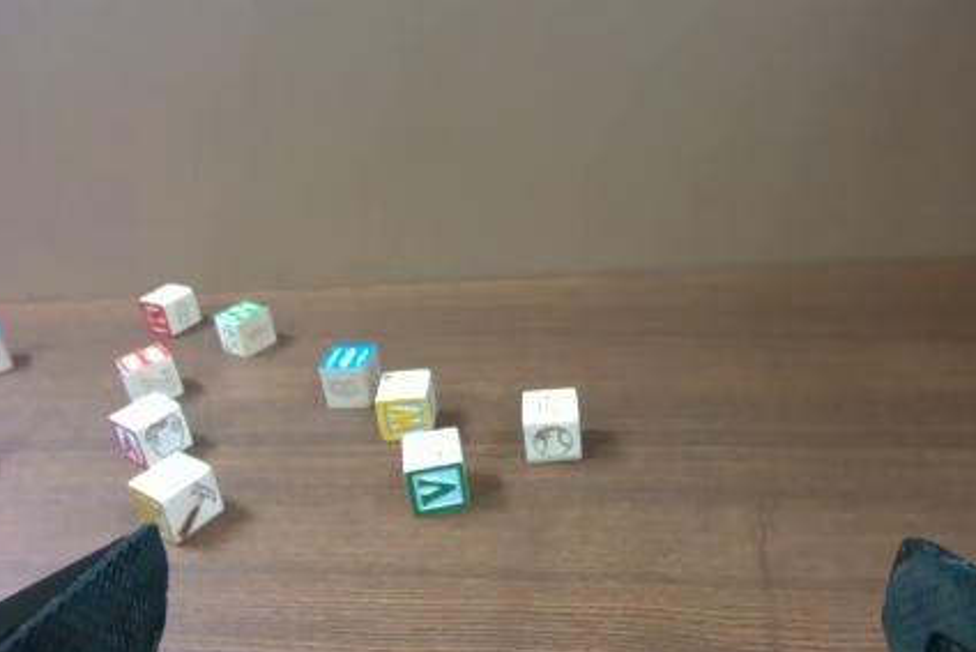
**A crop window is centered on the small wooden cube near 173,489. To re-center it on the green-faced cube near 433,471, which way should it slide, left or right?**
Right

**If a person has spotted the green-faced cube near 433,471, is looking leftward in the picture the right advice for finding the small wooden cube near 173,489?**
Yes

